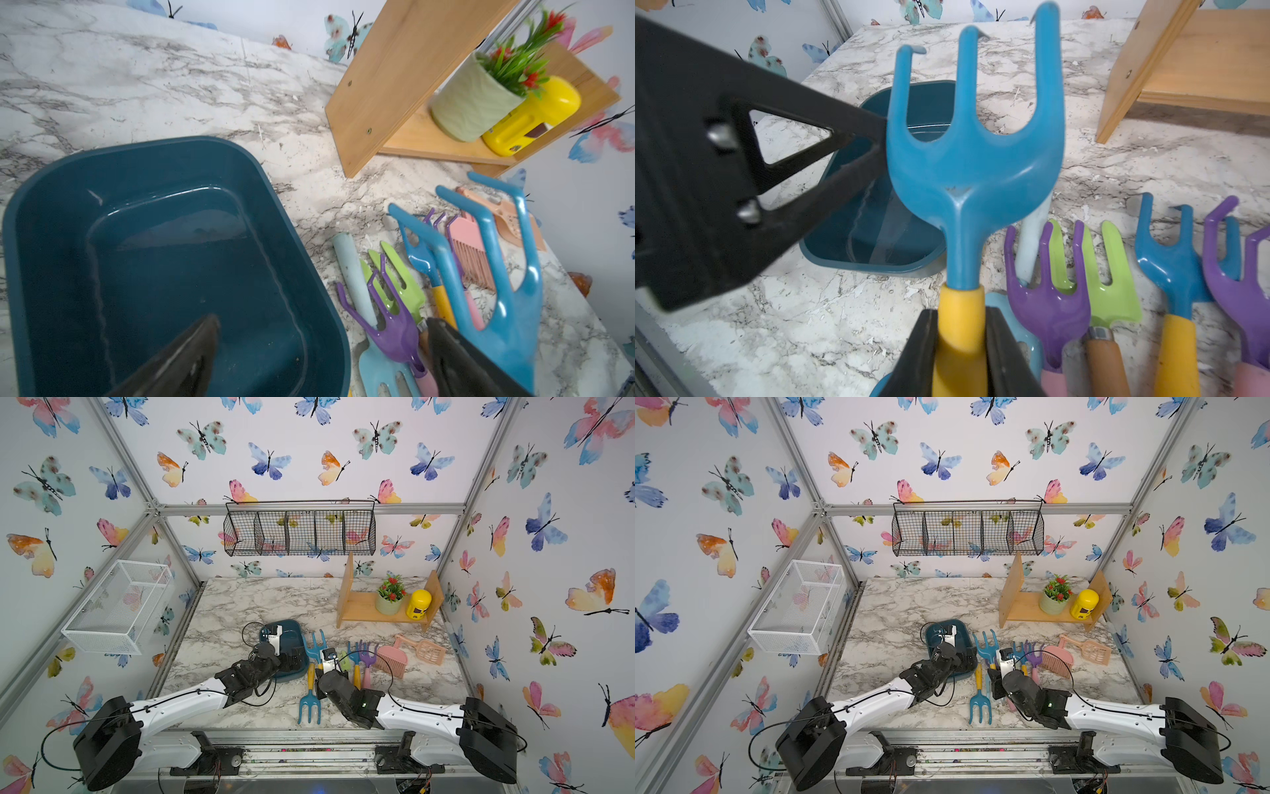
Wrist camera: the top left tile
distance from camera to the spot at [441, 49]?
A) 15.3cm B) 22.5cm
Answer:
B) 22.5cm
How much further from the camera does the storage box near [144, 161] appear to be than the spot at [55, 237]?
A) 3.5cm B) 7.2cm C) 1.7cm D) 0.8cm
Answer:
A) 3.5cm
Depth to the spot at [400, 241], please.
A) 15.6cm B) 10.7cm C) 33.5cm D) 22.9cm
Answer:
C) 33.5cm
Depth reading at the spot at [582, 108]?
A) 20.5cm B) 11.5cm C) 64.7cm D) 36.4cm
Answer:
D) 36.4cm
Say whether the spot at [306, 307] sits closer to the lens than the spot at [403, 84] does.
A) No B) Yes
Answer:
B) Yes
